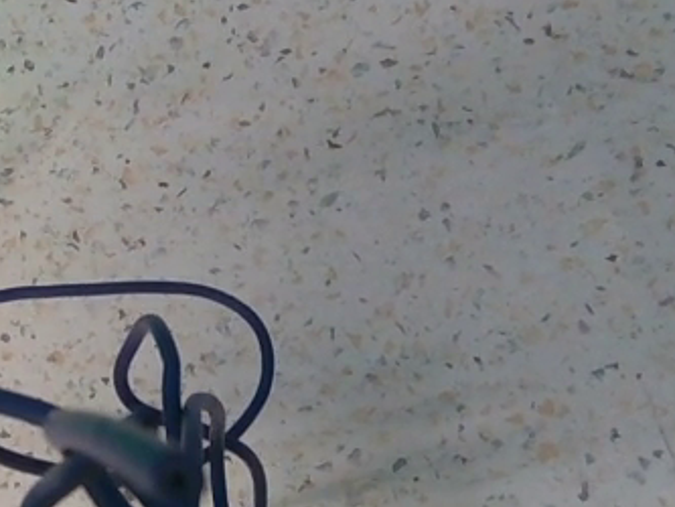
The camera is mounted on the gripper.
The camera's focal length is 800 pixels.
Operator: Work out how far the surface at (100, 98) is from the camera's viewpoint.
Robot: 19 cm
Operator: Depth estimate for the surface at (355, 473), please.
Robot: 17 cm
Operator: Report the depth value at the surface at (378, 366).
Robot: 17 cm
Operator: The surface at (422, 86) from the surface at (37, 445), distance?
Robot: 12 cm
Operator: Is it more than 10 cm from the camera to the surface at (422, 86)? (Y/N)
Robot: Y
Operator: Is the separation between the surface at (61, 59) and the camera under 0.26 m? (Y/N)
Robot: Y
